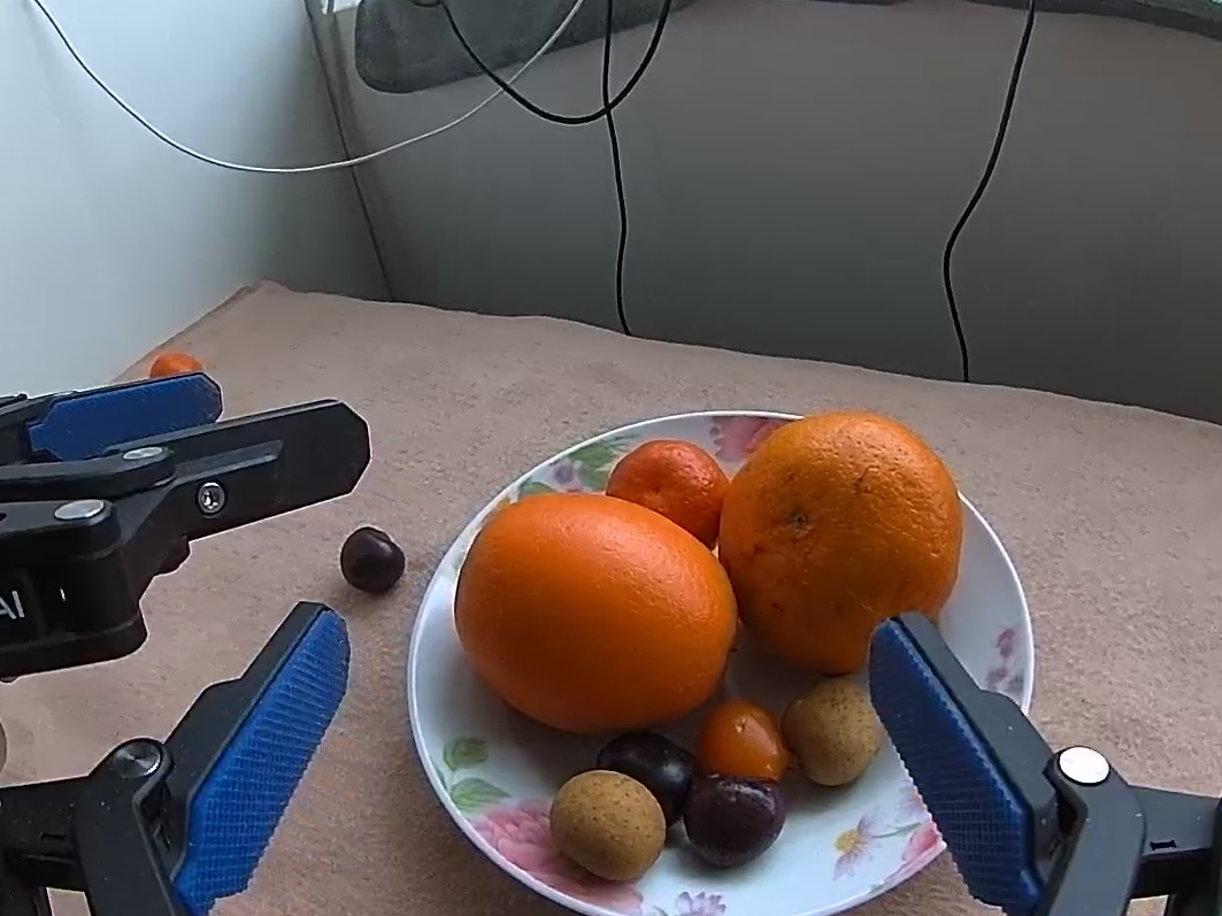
With col = 1 - int(2 * x / width), which index would the flowered plate located at (858,840) get, column 0 or column 1?
A) column 0
B) column 1
A) column 0
If pixel rows were numbered from the bottom of the photo upward, which of the dark round fruit located at (729,814) or the bigger orange located at (596,617) would sit on a lower-numbered row?
A) the dark round fruit
B) the bigger orange
A) the dark round fruit
In a largest-first ranking, would it be wrong to place the bigger orange located at (596,617) behind the dark round fruit located at (729,814)?
A) yes
B) no
A) yes
